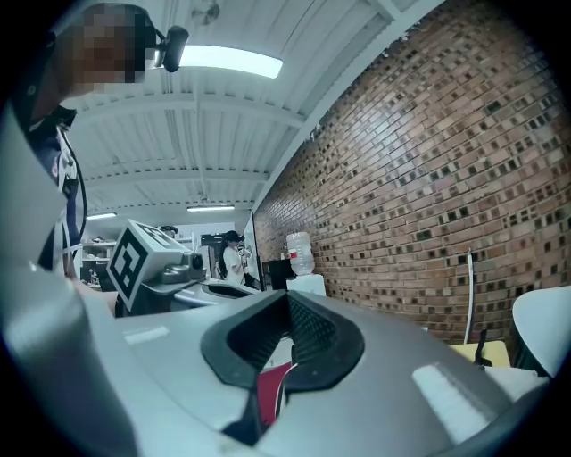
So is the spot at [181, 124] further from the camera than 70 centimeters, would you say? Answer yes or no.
yes
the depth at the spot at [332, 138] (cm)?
approx. 117.1 centimeters
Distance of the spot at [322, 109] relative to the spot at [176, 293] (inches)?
approx. 71.8 inches
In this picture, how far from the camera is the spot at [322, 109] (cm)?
approx. 121.8 centimeters
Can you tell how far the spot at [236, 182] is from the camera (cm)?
approx. 300.5 centimeters
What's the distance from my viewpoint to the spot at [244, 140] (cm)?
approx. 189.7 centimeters
